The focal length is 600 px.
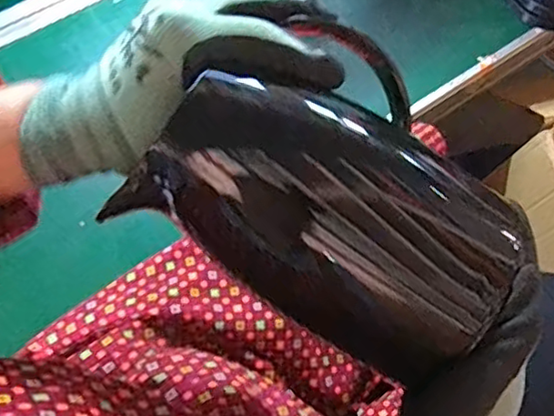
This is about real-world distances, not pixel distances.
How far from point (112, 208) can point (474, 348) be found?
19.4cm

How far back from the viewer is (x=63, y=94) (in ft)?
1.074

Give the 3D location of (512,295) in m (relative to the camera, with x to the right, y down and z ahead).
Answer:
(0.122, 0.046, 0.298)

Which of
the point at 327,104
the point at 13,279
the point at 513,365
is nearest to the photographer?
the point at 513,365

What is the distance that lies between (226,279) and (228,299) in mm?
17

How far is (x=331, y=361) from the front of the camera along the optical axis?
0.523 m

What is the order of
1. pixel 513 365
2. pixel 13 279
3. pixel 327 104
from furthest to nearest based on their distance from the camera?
pixel 13 279, pixel 327 104, pixel 513 365

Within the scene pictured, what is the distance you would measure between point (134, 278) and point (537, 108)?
504mm

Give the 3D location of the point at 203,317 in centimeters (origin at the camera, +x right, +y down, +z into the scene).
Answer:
(-5.3, 8.4, 49.0)

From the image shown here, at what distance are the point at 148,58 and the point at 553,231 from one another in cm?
55.1

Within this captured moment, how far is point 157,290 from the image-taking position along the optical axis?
50.5 centimetres

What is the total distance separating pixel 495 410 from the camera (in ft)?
0.961

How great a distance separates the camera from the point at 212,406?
39.5 cm

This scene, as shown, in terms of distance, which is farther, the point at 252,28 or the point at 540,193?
the point at 540,193

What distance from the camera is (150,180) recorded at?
12.23 inches

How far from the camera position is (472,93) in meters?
0.850

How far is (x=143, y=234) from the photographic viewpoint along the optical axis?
2.248ft

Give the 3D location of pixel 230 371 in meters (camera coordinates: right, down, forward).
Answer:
(-0.029, 0.112, 0.433)

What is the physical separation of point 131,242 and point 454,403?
45.8cm

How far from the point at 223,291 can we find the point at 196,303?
1.00 inches

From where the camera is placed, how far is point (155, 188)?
0.311 meters

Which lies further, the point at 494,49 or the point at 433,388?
the point at 494,49

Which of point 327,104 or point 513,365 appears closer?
point 513,365
